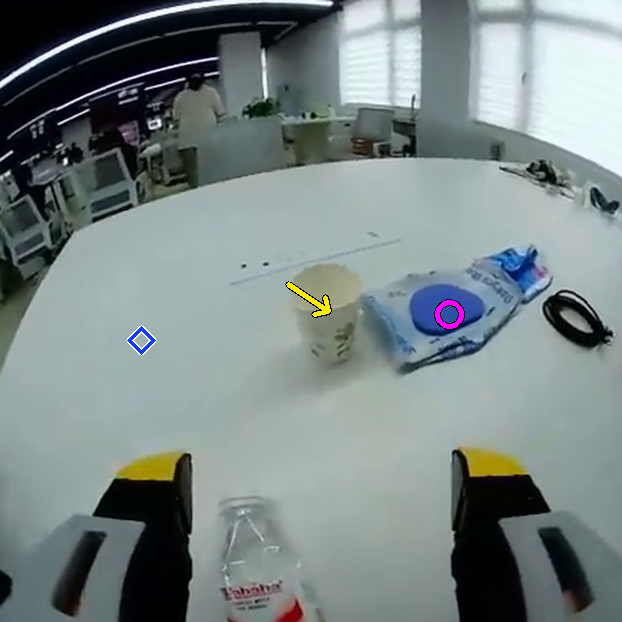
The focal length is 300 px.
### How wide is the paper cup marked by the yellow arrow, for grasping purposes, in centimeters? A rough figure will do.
5 cm.

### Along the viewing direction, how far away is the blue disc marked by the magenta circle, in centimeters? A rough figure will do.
33 cm.

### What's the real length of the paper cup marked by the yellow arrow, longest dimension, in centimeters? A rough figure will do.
10 cm.

